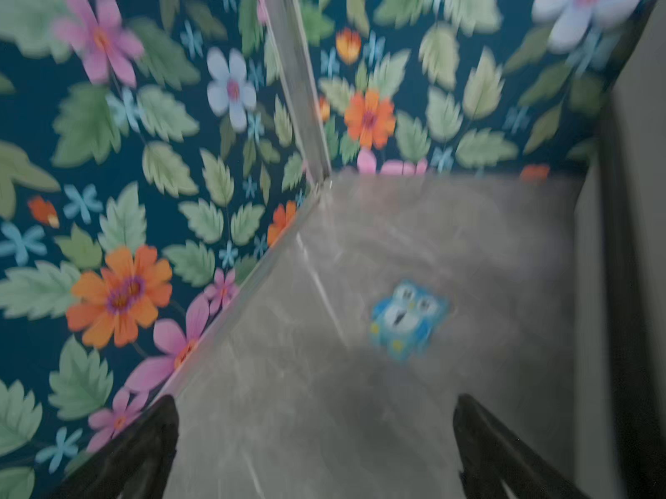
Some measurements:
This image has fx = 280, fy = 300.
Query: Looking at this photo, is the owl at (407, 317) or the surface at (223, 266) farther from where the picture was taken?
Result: The surface at (223, 266) sits farther back.
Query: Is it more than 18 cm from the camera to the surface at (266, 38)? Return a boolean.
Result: true
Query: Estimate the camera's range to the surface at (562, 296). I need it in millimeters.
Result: It's roughly 270 mm from the lens.
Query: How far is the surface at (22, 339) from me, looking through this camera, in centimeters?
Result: Approximately 22.3 cm.
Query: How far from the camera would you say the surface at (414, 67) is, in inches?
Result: It's roughly 16.2 in from the lens.
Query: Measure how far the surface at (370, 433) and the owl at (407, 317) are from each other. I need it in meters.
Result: I get 0.108 m.
